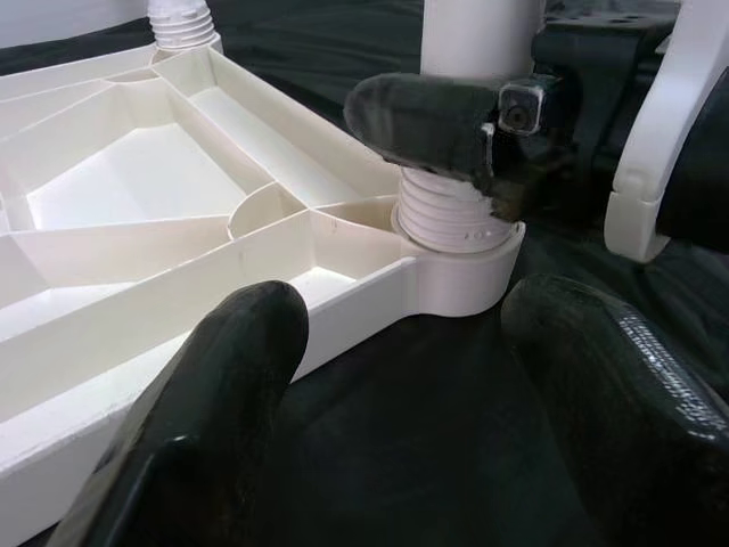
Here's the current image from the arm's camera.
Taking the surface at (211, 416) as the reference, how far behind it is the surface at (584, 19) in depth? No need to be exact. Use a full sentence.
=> Measured from the camera, the surface at (584, 19) sits behind the surface at (211, 416) by 5 centimeters.
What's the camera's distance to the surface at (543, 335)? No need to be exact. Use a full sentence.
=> The surface at (543, 335) is at a depth of 8 centimeters.
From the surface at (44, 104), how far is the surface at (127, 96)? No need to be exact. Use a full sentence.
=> A straight line from the surface at (44, 104) to the surface at (127, 96) would be 5 centimeters long.
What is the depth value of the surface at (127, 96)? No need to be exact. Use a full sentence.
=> The surface at (127, 96) is at a depth of 32 centimeters.
